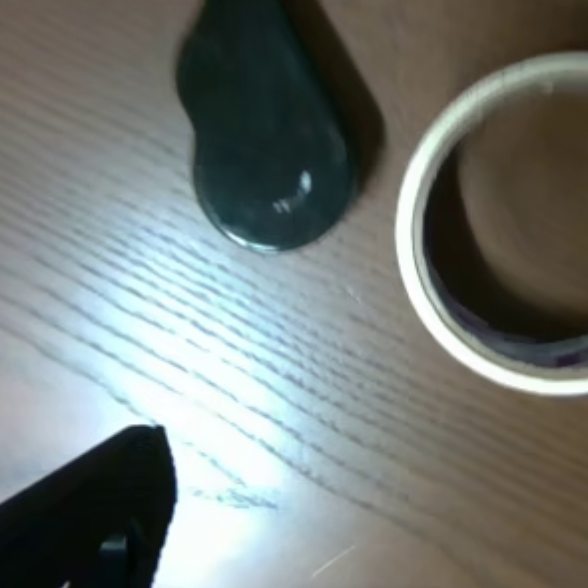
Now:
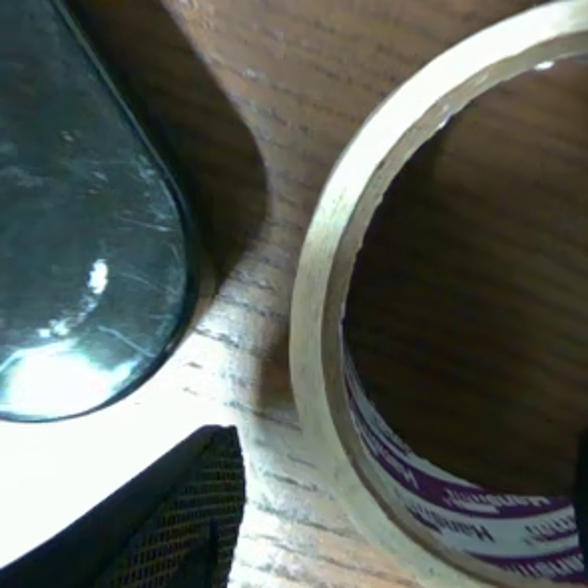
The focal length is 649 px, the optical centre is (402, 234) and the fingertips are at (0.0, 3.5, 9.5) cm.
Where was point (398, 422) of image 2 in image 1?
[448, 282]
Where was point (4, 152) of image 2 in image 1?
[270, 122]
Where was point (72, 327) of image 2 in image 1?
[292, 207]
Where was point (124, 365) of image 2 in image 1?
[314, 228]
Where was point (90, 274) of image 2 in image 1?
[303, 182]
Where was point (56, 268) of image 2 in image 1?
[287, 178]
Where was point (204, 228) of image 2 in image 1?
[357, 165]
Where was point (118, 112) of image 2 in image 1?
[323, 106]
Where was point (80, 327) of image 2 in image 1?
[296, 208]
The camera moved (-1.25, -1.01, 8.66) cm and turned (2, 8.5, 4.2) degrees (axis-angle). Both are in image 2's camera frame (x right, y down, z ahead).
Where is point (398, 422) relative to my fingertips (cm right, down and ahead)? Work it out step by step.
In image 1: (448, 282)
Lens distortion: small
Without the rotation = (448, 282) rotated by (-2, -8.5, -4.2) degrees = (356, 305)
Shift in y = 305 − 422 = -117 px
Pixels from centre = 305 − 234 = 71 px
Depth = (focal length × move down − pixels from centre × move ahead) ÷ shift = (649 × (-1.01) − 71 × 8.66) ÷ (-117) = (-655.49 − 614.86) ÷ (-117) = -1270.35 ÷ (-117) = 10.9 cm
Right of the camera = (x − centre x) × depth ÷ focal length = (398 − 402) × 10.9 ÷ 649 = -0.1 cm
Down from the camera = (y − centre y) × depth ÷ focal length = (422 − 234) × 10.9 ÷ 649 = 3.2 cm
Offset = (right, down, depth) − fingertips = (-0.1, 3.2, 10.9) − (0.0, 3.5, 9.5) = (-0.1, -0.3, 1.4) cm
Between the fingers? maybe
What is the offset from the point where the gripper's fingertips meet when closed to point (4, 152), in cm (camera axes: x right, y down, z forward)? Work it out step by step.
In image 1: (270, 122)
Lens distortion: small
Without the rotation = (270, 122) rotated by (-2, -8.5, -4.2) degrees = (159, 155)
Shift in x = 159 − 4 = 155 px
Pixels from centre = 159 − 402 = -243 px
Depth = (focal length × move right − pixels from centre × move ahead) ÷ shift = (649 × (-1.25) − (-243) × 8.66) ÷ 155 = (-811.25 − (-2104.38)) ÷ 155 = 1293.13 ÷ 155 = 8.3 cm
Right of the camera = (x − centre x) × depth ÷ focal length = (4 − 402) × 8.3 ÷ 649 = -5.1 cm
Down from the camera = (y − centre y) × depth ÷ focal length = (152 − 234) × 8.3 ÷ 649 = -1.0 cm
Offset = (right, down, depth) − fingertips = (-5.1, -1.0, 8.3) − (0.0, 3.5, 9.5) = (-5.1, -4.5, -1.2) cm
Between the fingers? no
